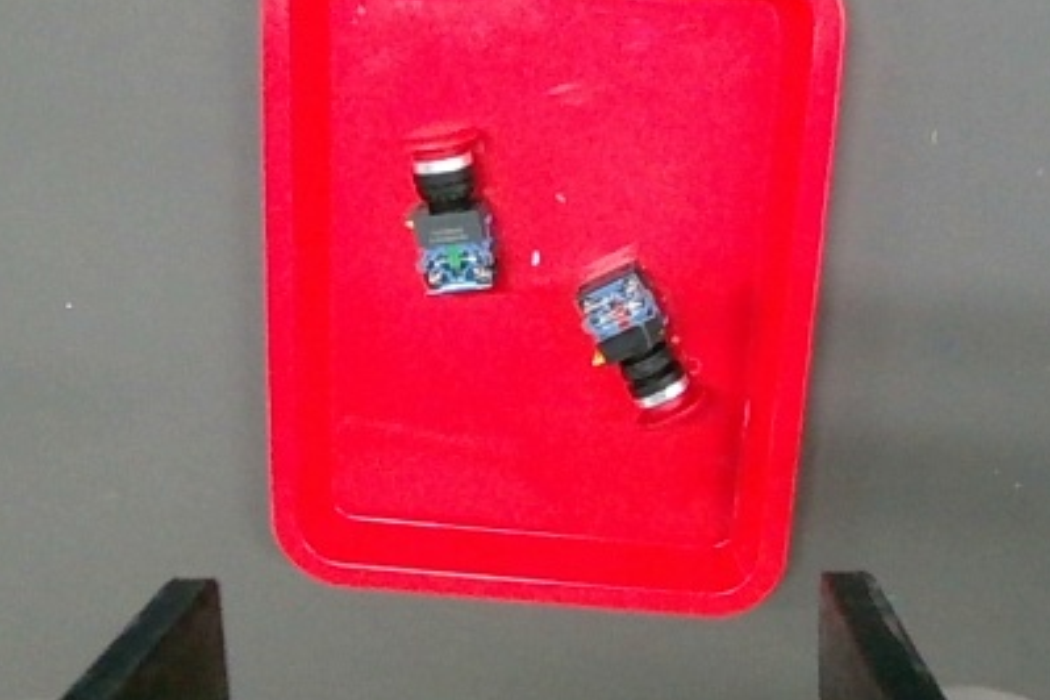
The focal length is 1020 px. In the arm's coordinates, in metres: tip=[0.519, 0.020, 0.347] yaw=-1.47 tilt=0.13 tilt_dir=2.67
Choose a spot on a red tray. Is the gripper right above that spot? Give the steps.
Red tray: pixel (556, 64)
Spot straight below the gripper: (619, 241)
Gap right in the picture ~ -0.029 m
Gap up in the picture ~ 0.087 m
Picture right, in the arm's axes = (cos(yaw), sin(yaw)) = (cos(-1.47), sin(-1.47)) = (0.101, -0.995)
Picture up, in the arm's axes = (-sin(yaw), cos(yaw)) = (0.995, 0.101)
Move = gap right * picture right + gap up * picture up = -0.029 * (0.101, -0.995) + 0.087 * (0.995, 0.101) = (0.084, 0.038) m
New position = tip + move = (0.519, 0.020) + (0.084, 0.038) = (0.603, 0.058) m
Length of the move = sqrt(0.084**2 + 0.038**2) = 0.092 m
Lined up (within 0.02 m)? 0.092 >= 0.02, so no
